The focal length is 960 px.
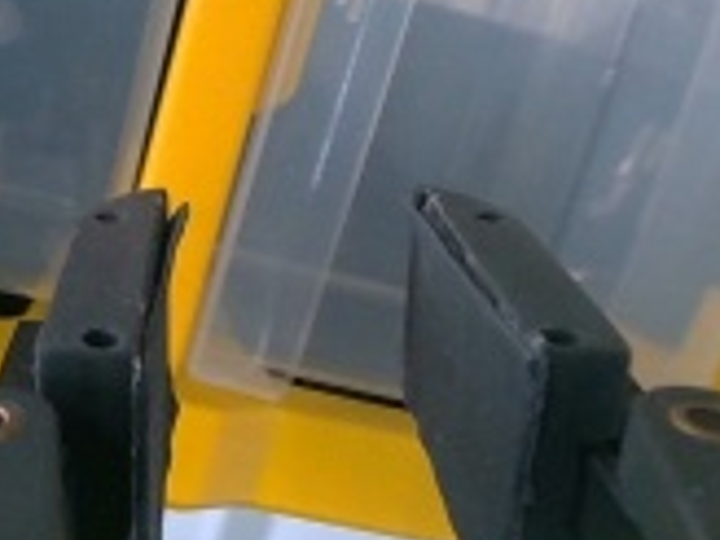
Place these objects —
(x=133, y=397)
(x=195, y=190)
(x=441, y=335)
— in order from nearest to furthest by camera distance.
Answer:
1. (x=133, y=397)
2. (x=441, y=335)
3. (x=195, y=190)

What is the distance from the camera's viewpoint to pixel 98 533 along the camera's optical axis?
0.077 m

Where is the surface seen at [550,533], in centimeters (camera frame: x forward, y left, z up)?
(8.3, -1.5, -2.2)

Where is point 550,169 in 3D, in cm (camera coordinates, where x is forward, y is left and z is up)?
(14.5, -2.7, 1.5)

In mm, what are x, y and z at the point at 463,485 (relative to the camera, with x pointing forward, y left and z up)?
(93, -9, -20)

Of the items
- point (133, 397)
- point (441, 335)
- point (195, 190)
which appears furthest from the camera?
point (195, 190)

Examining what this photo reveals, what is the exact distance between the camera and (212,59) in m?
0.121

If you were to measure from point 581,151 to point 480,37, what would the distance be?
0.023m

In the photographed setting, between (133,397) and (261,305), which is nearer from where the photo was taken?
(133,397)

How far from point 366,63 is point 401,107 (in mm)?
12

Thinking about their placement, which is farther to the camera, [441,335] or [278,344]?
[278,344]

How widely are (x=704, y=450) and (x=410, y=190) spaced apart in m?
0.073

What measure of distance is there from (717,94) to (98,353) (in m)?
0.109

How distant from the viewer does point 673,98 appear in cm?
14.7

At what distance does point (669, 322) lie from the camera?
15.5 cm

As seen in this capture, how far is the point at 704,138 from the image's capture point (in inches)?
5.88

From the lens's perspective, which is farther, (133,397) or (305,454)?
(305,454)

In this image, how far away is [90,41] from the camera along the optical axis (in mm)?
125

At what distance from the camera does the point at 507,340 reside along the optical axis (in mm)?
82

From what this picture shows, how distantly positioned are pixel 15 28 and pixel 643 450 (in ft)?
0.307

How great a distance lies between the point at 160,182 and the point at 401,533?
0.203ft

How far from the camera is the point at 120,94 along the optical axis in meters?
0.128

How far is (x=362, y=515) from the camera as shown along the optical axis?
14.0 centimetres
